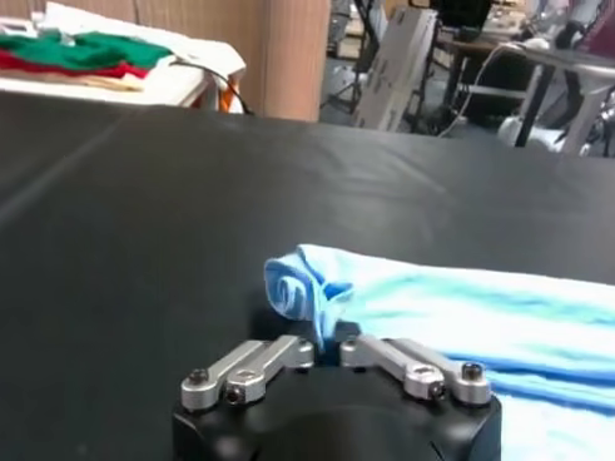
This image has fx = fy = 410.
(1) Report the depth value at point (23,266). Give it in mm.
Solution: 250
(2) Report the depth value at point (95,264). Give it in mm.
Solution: 259
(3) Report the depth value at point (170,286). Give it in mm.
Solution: 251
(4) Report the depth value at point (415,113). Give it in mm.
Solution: 2394
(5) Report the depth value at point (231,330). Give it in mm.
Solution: 227
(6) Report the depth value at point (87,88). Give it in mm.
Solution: 561
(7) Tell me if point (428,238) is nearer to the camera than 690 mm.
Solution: yes
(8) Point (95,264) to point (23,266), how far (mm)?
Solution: 42
